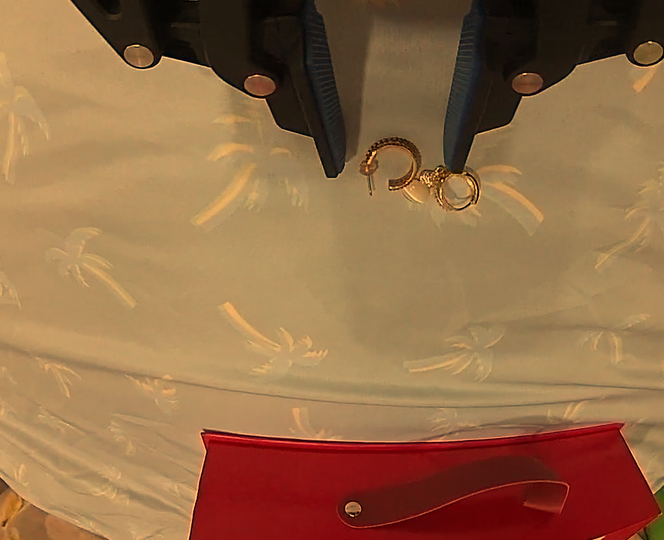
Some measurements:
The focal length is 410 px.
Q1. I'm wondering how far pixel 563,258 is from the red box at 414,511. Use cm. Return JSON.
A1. {"result_cm": 16.0}

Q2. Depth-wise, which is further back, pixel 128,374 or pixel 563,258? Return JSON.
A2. {"result": "pixel 128,374"}

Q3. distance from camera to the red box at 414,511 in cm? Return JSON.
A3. {"result_cm": 19.9}

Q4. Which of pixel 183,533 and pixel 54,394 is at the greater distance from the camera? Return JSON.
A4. {"result": "pixel 183,533"}

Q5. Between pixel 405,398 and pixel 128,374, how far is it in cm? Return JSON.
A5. {"result_cm": 16.2}

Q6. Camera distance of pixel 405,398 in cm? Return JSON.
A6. {"result_cm": 21.2}

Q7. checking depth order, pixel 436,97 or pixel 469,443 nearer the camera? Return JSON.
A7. {"result": "pixel 436,97"}

